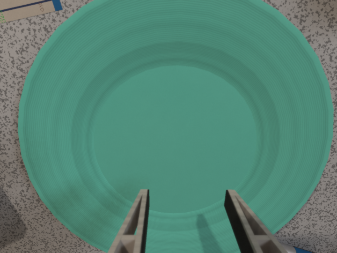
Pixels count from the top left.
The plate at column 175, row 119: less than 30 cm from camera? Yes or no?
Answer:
Yes
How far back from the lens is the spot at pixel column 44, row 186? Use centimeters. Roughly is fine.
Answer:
It's 16 cm away.
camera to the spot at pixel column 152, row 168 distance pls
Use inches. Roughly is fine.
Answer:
It's about 7 in away.
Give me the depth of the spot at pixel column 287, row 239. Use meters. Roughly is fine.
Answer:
Approximately 0.20 m.
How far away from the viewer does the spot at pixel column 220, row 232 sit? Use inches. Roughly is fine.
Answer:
7 in.
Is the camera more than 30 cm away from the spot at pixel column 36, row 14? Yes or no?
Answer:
No
